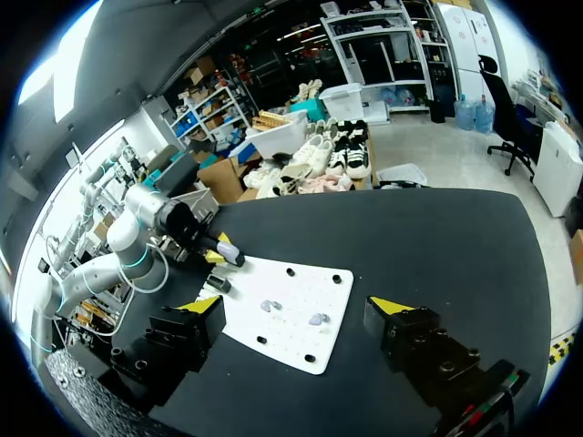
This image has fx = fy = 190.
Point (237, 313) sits 30.1cm from the camera.
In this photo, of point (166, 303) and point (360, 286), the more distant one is point (166, 303).
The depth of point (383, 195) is 35.9cm.
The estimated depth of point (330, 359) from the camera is 20.6cm.
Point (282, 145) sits 119.6cm from the camera.
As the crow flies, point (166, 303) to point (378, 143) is 236.4cm.
